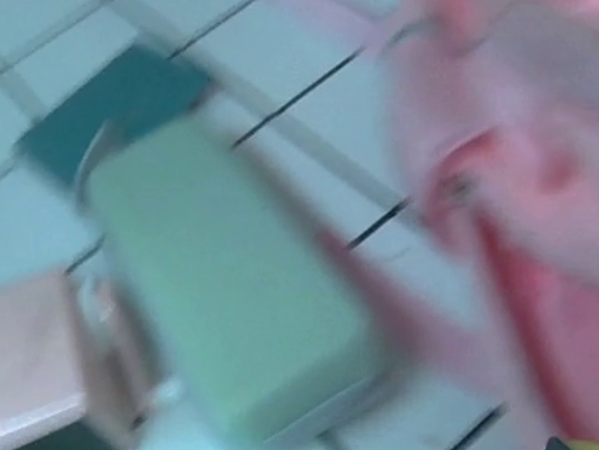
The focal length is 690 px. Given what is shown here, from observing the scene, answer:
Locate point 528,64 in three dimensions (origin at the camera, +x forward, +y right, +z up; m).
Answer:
(0.264, 0.086, 0.060)

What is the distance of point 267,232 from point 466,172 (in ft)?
0.275

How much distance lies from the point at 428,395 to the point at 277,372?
0.229 feet

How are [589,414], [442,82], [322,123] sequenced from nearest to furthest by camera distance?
1. [589,414]
2. [442,82]
3. [322,123]

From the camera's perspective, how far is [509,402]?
0.269 meters

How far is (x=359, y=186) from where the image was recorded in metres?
0.353

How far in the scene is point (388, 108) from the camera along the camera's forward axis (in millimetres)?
381

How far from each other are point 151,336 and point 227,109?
154mm

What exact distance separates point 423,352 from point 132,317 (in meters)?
0.128

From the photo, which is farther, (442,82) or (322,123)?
(322,123)

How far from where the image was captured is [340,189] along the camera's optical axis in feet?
1.161

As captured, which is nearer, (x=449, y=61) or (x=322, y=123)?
(x=449, y=61)

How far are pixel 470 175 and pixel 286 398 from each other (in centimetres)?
11.3

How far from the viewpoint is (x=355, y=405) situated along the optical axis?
0.871 ft

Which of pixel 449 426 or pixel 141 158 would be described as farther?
pixel 141 158

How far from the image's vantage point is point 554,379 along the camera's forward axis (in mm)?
255

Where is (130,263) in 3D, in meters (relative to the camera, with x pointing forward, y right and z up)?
(0.295, -0.074, -0.017)

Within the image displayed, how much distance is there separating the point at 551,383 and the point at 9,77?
40.3cm

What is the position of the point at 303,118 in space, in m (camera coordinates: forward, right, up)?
(0.390, 0.002, 0.060)

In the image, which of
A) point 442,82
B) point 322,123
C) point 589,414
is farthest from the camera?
point 322,123

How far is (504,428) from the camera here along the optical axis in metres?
0.269

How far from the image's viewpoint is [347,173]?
0.359 metres

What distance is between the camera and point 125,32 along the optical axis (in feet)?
1.555
